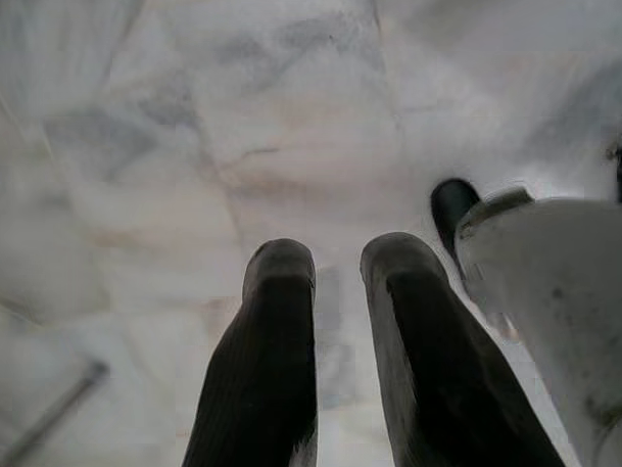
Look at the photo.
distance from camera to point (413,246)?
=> 8.6 centimetres
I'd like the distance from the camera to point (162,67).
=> 60.2 centimetres
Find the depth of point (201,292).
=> 68.3 centimetres
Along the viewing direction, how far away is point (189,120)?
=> 61.5 centimetres
